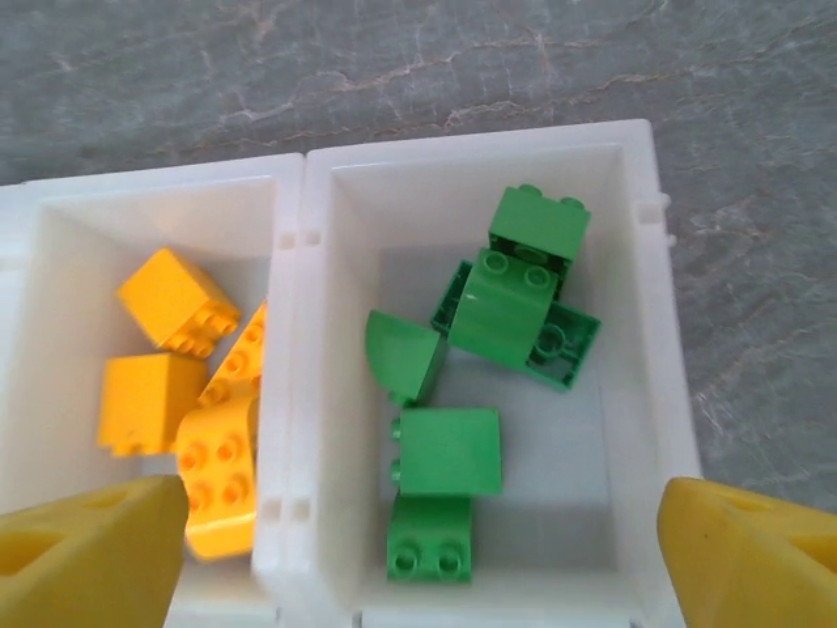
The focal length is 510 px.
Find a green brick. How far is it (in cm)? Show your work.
Pixel: (406, 352)
Endpoints: (389, 389), (411, 322)
Apparent size = √((411 - 389)² + (389 - 322)²) = 71 px
Physical size ≈ 2.8 cm
Depth = focal length · physical size / apparent size = 510 · 2.8 / 71 = 20.1 cm
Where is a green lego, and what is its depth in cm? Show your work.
Pixel: (428, 533)
Endpoints: (387, 537), (469, 539)
Apparent size = √((469 - 387)² + (539 - 537)²) = 82 px
Physical size ≈ 3.1 cm
Depth = focal length · physical size / apparent size = 510 · 3.1 / 82 = 19.3 cm
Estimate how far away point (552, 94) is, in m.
0.27
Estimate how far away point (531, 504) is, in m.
0.21
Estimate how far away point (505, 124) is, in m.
0.27
